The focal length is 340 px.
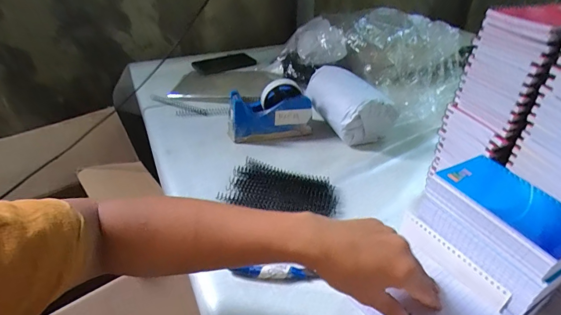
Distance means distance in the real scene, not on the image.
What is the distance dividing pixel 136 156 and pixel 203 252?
54.6 cm

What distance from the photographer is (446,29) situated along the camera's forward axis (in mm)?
737

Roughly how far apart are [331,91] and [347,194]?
0.231m

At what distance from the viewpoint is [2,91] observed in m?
0.935

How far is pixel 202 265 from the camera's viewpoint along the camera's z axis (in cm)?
31.2

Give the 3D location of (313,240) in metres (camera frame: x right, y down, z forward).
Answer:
(0.027, 0.069, 0.284)

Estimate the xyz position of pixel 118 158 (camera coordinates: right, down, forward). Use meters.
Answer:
(-0.361, 0.001, 0.759)

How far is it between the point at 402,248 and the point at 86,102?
41.60 inches

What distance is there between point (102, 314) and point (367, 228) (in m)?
0.439

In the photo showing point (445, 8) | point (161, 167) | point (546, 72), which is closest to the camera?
point (546, 72)

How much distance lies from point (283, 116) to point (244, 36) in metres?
0.634

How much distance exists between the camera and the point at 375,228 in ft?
1.026

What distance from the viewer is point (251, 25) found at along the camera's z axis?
45.23 inches

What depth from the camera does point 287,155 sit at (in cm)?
62.7

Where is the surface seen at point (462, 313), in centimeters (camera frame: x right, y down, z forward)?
(17.8, 15.2, 33.3)

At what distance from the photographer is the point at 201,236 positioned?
29.1 centimetres

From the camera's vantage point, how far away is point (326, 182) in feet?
1.825

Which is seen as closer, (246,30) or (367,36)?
(367,36)

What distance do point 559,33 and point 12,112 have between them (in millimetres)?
1195

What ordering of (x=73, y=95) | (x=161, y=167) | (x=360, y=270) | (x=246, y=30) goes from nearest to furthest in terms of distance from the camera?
(x=360, y=270), (x=161, y=167), (x=73, y=95), (x=246, y=30)

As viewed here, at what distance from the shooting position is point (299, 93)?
2.146 ft

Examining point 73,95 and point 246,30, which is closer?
point 73,95

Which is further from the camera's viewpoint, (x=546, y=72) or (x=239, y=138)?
(x=239, y=138)
